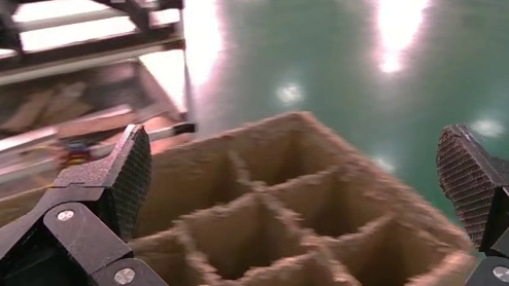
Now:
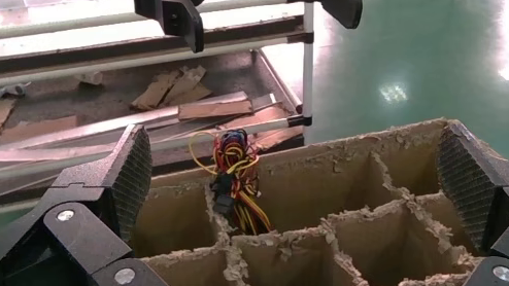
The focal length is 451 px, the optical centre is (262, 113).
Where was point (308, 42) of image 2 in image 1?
[184, 49]
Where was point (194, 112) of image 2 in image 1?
[73, 130]
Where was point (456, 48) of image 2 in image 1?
[338, 47]
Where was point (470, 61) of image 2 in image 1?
[350, 58]
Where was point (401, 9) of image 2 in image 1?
[285, 13]
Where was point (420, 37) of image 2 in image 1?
[305, 38]
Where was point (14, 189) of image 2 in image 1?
out of view
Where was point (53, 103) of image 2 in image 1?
out of view
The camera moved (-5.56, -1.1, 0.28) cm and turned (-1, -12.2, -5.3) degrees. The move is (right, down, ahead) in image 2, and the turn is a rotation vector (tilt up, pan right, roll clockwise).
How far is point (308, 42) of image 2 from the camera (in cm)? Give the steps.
Same point in image 1: (184, 49)
Lens distortion: small
Without the rotation = (184, 49) rotated by (1, 12.2, 5.3) degrees = (287, 39)
Disparity in x = 287 − 308 = -21 px
Pixels from centre = 287 − 262 = 25 px
Depth = (focal length × move right − pixels from centre × move ahead) ÷ disparity = (451 × (-5.56) − 25 × 0.28) ÷ (-21) = (-2507.56 − 7) ÷ (-21) = -2514.56 ÷ (-21) = 119.7 cm
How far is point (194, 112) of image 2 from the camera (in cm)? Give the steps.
Same point in image 1: (73, 130)
Lens distortion: small
Without the rotation = (73, 130) rotated by (1, 12.2, 5.3) degrees = (178, 109)
Disparity in x = 178 − 194 = -16 px
Pixels from centre = 178 − 262 = -84 px
Depth = (focal length × move right − pixels from centre × move ahead) ÷ disparity = (451 × (-5.56) − (-84) × 0.28) ÷ (-16) = (-2507.56 − (-23.52)) ÷ (-16) = -2484.04 ÷ (-16) = 155.3 cm
